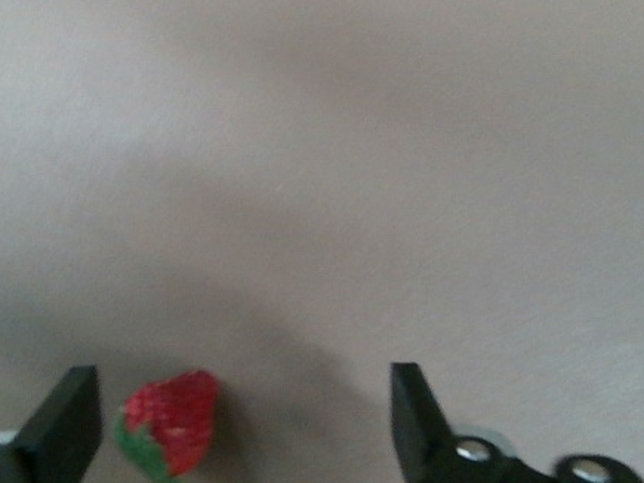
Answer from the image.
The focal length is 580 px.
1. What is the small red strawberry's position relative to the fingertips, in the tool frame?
Left 26 millimeters / down 20 millimeters / forward 14 millimeters
